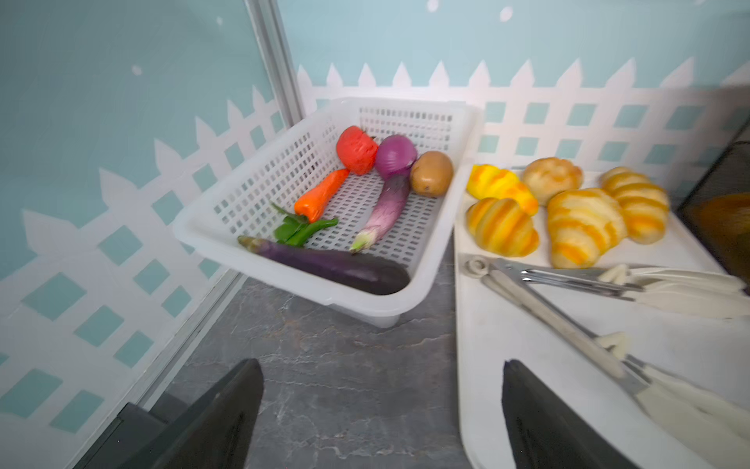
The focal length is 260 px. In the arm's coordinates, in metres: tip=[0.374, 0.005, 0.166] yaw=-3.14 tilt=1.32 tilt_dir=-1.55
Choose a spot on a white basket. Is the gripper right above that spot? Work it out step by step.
White basket: pixel (287, 168)
Going straight down, the gripper lands at: (392, 467)
Gap right in the image ≈ -0.134 m
Gap up in the image ≈ 0.297 m
Image right, in the arm's axes = (cos(yaw), sin(yaw)) = (cos(-3.14), sin(-3.14)) = (-1.000, -0.002)
Image up, in the arm's axes = (-sin(yaw), cos(yaw)) = (0.002, -1.000)
Move = gap right × image right + gap up × image up = -0.134 × (-1.000, -0.002) + 0.297 × (0.002, -1.000) = (0.135, -0.297) m
Target = tip + move = (0.374, 0.005) + (0.135, -0.297) = (0.509, -0.292) m
Distance to move = √(0.135² + (-0.297)²) = 0.326 m
Lined up (within 0.02 m)? 0.326 ≥ 0.02, so no
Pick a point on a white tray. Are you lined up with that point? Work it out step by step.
White tray: pixel (683, 346)
Going straight down, the gripper lands at: (392, 467)
Gap right in the image ≈ 0.263 m
Gap up in the image ≈ 0.070 m
Image right, in the arm's axes = (cos(yaw), sin(yaw)) = (cos(-3.14), sin(-3.14)) = (-1.000, -0.002)
Image up, in the arm's axes = (-sin(yaw), cos(yaw)) = (0.002, -1.000)
Move = gap right × image right + gap up × image up = 0.263 × (-1.000, -0.002) + 0.070 × (0.002, -1.000) = (-0.263, -0.071) m
Target = tip + move = (0.374, 0.005) + (-0.263, -0.071) = (0.111, -0.066) m
Distance to move = √((-0.263)² + (-0.071)²) = 0.272 m
Lined up (within 0.02 m)? 0.272 ≥ 0.02, so no
